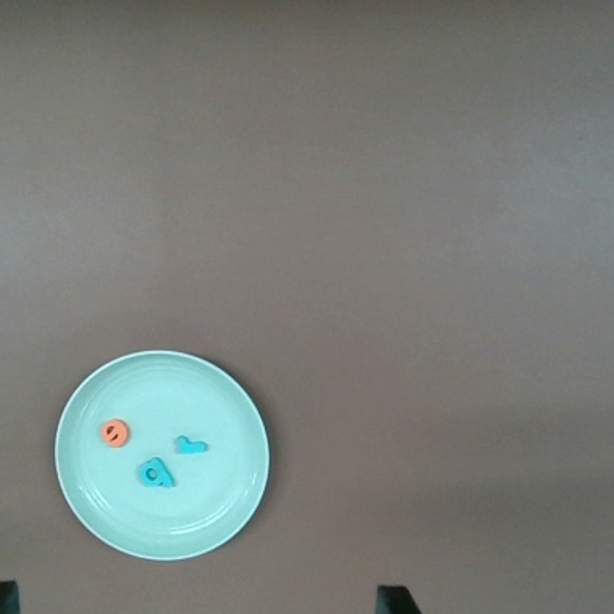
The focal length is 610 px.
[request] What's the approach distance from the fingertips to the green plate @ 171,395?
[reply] 409 mm.
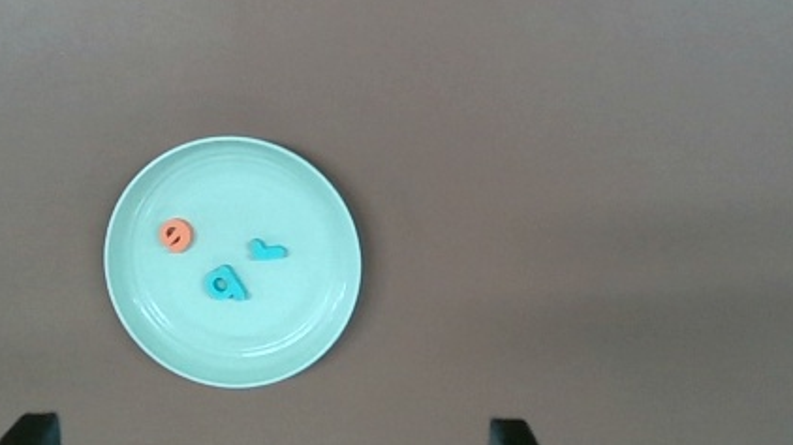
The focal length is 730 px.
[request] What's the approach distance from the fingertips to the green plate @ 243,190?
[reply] 409 mm.
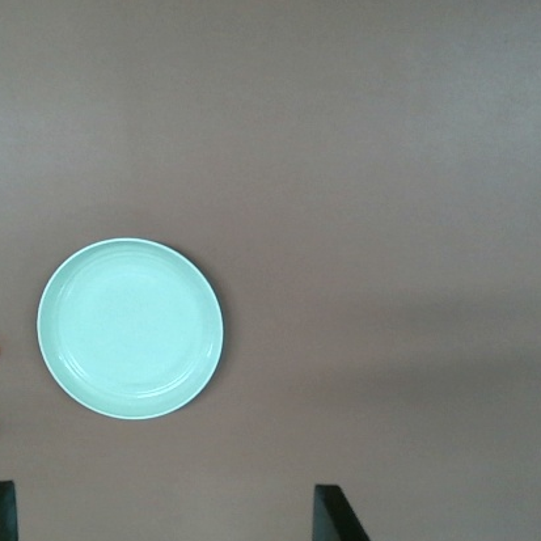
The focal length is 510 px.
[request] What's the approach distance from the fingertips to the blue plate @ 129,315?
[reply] 396 mm.
